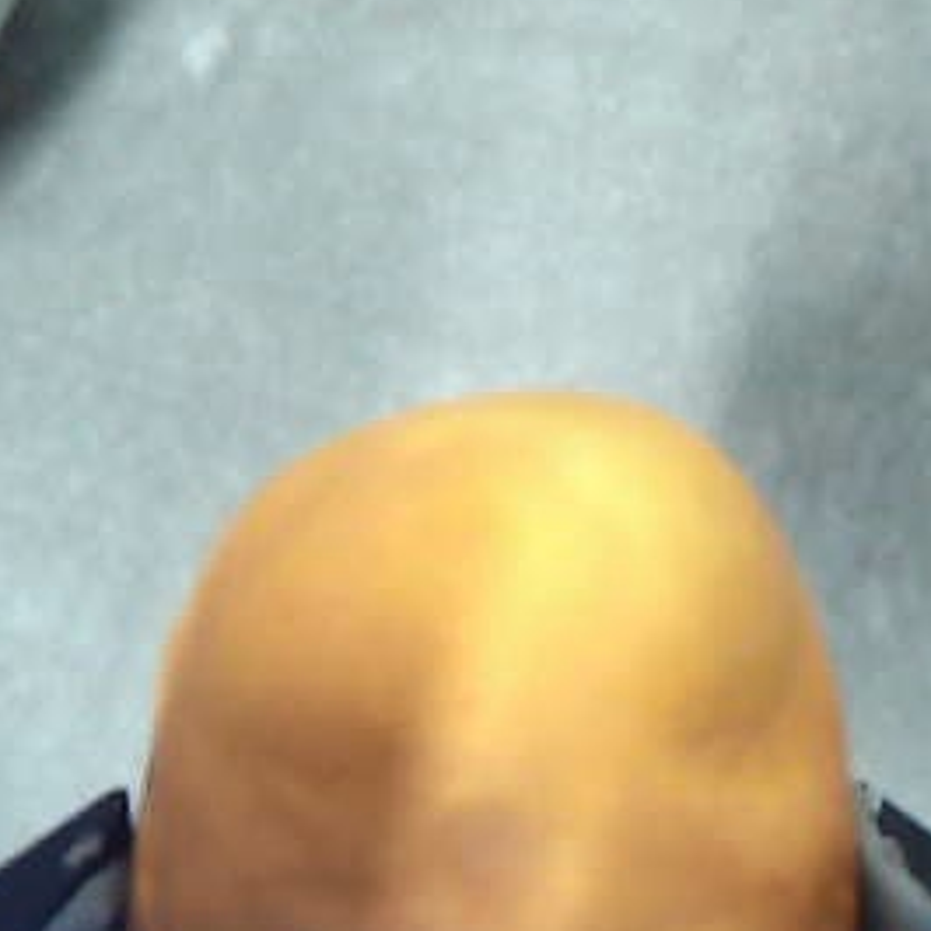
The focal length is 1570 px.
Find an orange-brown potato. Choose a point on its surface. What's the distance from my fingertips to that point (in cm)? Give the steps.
Where the fingertips would meet: pixel (488, 831), depth ≈ 13.4 cm
Orange-brown potato: pixel (498, 918), depth ≈ 9.4 cm
Forward = object depth - fingertip depth = 9.4 - 13.4 = -4.0 cm
Right of the fingertips ≈ 0.1 cm
Down from the fingertips ≈ -0.3 cm
Distance = √(forward² + right² + down²) = √((-4.0)² + 0.1² + (-0.3)²) = 4.0 cm
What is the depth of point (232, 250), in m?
0.274
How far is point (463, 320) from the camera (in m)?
0.268
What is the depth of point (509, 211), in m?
0.267
